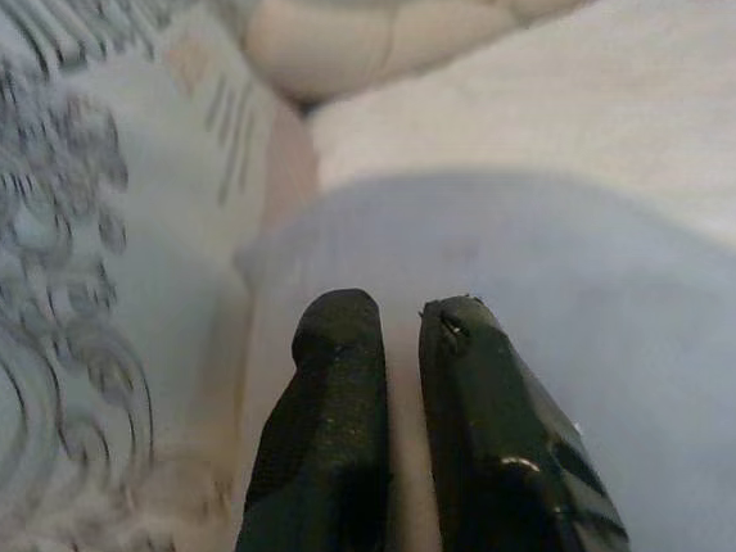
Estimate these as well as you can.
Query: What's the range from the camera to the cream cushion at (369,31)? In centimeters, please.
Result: approximately 91.1 centimeters
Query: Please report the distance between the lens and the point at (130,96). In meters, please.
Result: approximately 0.314 meters
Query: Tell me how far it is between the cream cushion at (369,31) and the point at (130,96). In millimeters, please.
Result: approximately 692 millimeters
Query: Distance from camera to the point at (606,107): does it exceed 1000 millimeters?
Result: no
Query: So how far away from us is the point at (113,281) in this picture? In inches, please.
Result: approximately 8.5 inches
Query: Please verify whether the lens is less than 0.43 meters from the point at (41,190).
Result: yes
